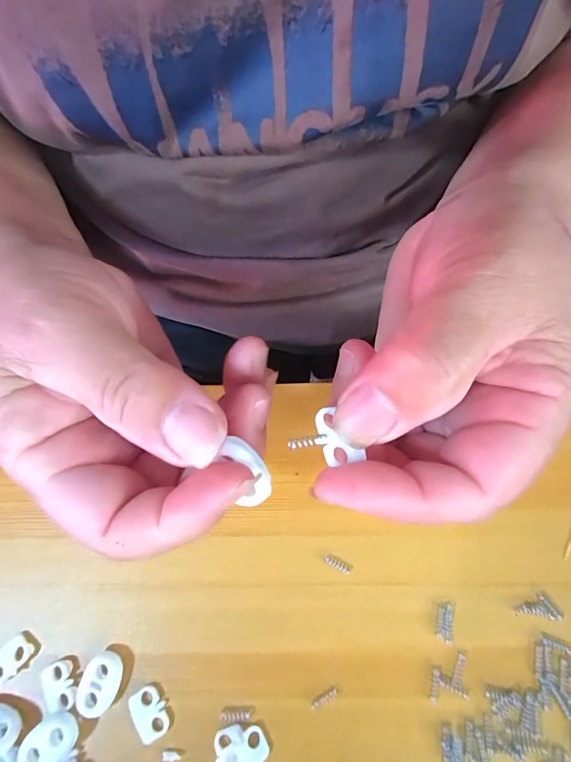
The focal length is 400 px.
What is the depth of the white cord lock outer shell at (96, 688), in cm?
16.2
